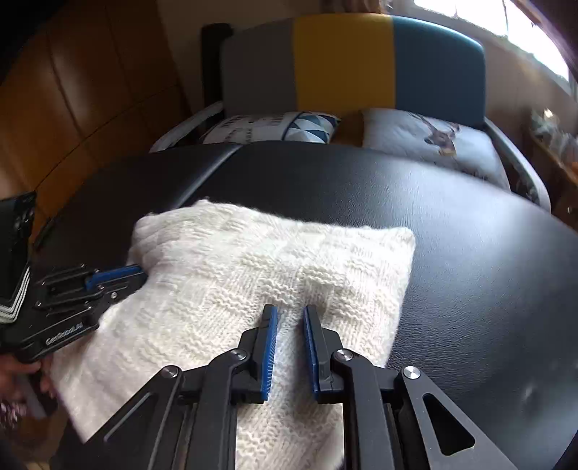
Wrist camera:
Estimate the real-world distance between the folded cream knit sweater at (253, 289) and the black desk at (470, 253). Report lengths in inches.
9.6 in
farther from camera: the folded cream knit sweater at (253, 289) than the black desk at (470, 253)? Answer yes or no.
no
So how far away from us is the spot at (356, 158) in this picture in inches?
13.4 in
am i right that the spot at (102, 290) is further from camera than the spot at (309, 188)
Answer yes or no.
no
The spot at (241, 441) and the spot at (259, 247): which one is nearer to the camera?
the spot at (241, 441)
